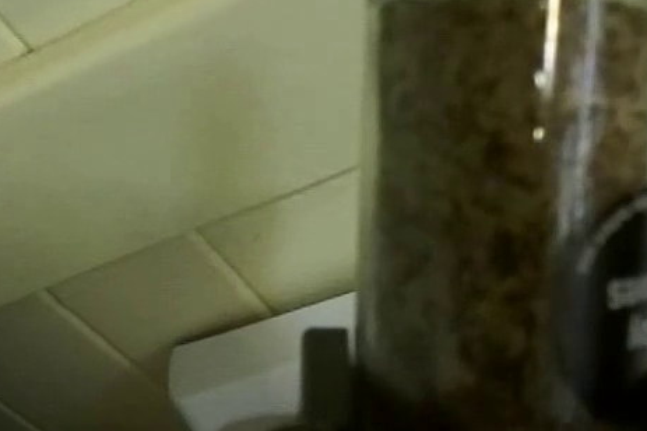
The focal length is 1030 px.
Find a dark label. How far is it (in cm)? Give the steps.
Position in the image: (608, 295)
Endpoints: (603, 416), (611, 213)
Size in pixels = sqrt((611 - 603)^2 + (416 - 213)^2) = 203 px
Actual size: about 2.7 cm
Distance = focal length * actual size / size in pixels = 1030 * 2.7 / 203 = 13.7 cm
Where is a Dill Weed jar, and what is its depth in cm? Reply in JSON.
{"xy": [521, 41], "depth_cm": 12.8}
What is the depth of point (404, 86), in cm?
13.6
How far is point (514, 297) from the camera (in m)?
0.132
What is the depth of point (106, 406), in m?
0.558
